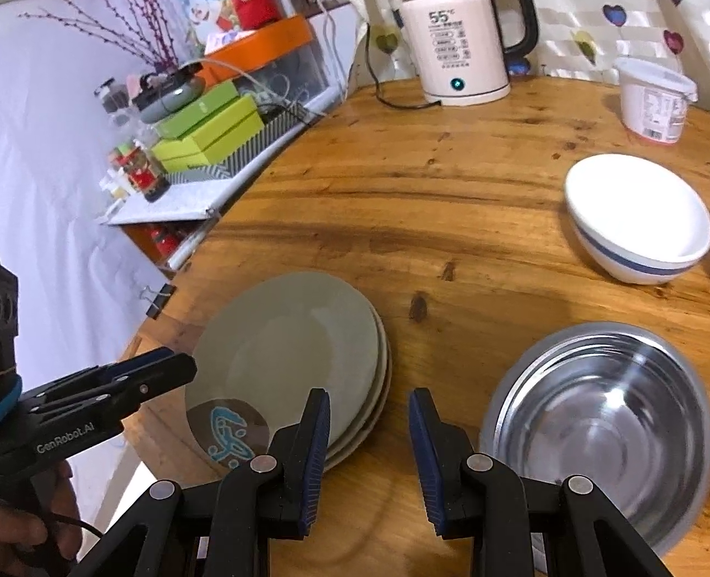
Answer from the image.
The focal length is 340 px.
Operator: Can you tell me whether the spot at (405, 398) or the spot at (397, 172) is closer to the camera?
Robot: Pretty sure it's the spot at (405, 398).
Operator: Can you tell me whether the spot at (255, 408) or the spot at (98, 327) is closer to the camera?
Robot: Pretty sure it's the spot at (255, 408).
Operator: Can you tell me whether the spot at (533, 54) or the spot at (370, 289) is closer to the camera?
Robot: Pretty sure it's the spot at (370, 289).
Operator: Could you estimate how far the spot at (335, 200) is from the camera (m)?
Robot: Looks like 0.368 m.
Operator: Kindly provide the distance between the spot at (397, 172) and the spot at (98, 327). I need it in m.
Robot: I'd say 1.122 m.
